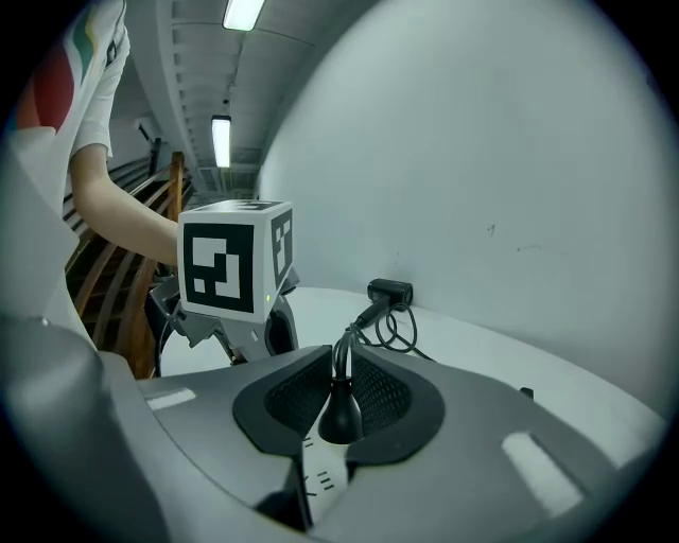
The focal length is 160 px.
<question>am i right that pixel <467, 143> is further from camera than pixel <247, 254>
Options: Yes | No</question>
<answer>Yes</answer>
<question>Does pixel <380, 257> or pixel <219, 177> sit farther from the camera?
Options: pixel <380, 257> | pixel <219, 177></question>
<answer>pixel <219, 177></answer>
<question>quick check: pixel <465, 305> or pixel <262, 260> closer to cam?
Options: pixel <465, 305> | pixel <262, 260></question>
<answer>pixel <262, 260></answer>
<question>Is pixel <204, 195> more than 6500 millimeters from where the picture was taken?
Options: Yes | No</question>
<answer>No</answer>
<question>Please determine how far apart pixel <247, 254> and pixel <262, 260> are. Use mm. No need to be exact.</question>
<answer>9 millimeters.</answer>
